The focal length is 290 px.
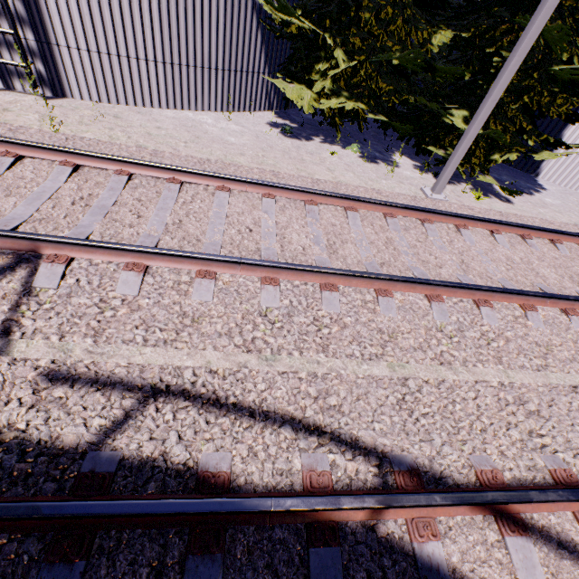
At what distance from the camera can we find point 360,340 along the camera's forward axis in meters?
3.42

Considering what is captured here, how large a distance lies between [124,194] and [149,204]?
43cm

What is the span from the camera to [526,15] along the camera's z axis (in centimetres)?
559

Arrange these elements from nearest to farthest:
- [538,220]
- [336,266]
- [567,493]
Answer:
1. [567,493]
2. [336,266]
3. [538,220]

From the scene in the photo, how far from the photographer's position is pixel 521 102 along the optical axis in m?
7.16

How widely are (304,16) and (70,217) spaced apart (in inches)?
291

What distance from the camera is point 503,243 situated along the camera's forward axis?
5703 millimetres

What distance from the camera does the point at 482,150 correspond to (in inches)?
307

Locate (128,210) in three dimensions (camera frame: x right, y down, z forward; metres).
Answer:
(-2.27, -1.12, 4.08)

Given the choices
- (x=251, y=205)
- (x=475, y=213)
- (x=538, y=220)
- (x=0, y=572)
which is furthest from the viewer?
(x=538, y=220)

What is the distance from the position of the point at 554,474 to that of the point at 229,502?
2.89 m

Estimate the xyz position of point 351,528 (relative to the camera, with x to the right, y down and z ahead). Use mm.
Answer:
(444, 1713, 2072)

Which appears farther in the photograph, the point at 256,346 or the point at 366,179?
the point at 366,179

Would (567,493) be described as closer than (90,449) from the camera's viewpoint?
No

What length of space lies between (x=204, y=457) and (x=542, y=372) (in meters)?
4.23

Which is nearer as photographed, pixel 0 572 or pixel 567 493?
pixel 0 572

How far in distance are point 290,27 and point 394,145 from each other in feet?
14.8

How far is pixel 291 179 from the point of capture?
233 inches

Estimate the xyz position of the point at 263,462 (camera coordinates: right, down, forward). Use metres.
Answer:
(-0.20, 1.34, 2.24)

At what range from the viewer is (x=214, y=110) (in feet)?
26.4

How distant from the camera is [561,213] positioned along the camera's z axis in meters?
8.12

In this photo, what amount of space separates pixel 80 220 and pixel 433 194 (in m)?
7.10

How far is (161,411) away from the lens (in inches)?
94.7
